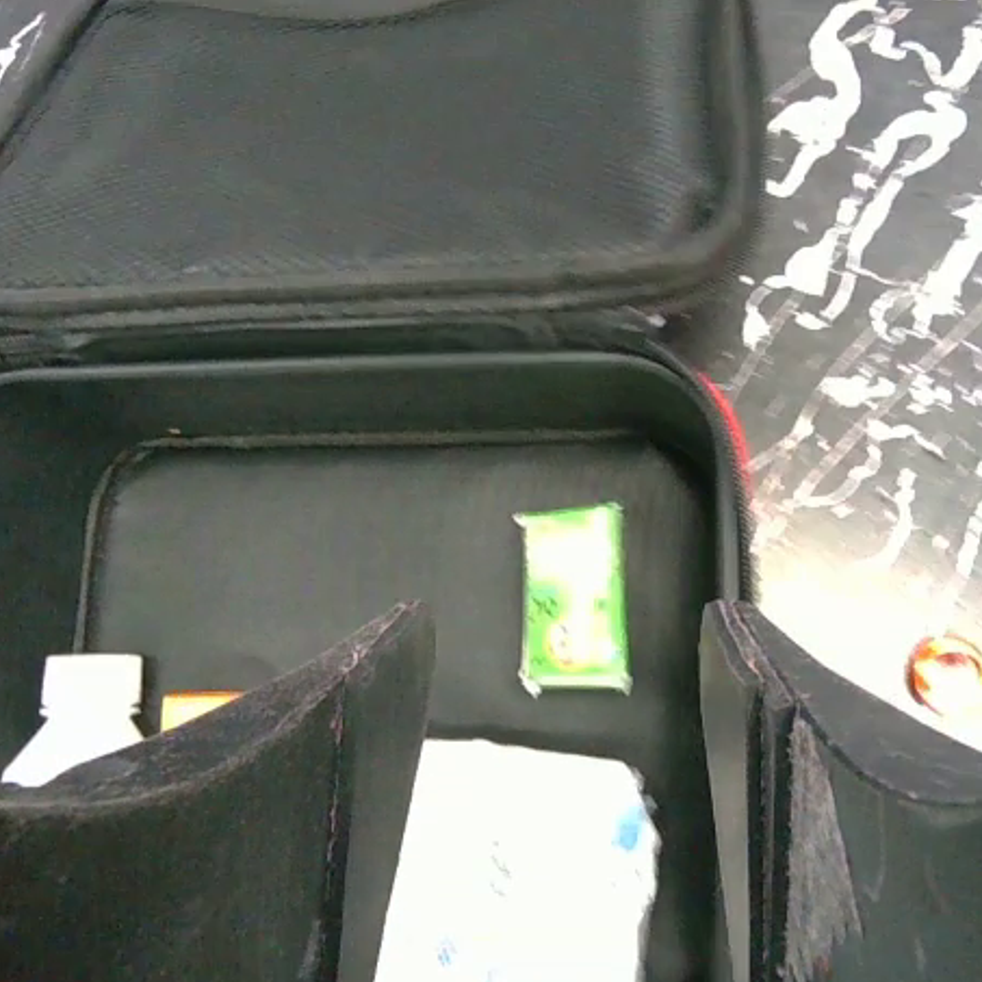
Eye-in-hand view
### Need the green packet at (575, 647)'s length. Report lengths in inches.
2.3 inches

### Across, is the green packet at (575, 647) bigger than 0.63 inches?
yep

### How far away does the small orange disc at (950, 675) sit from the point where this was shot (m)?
0.288 meters

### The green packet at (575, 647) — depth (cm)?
27.5 centimeters

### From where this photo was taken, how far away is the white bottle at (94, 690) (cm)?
28.2 centimeters

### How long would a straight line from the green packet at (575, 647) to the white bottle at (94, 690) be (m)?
0.162 meters

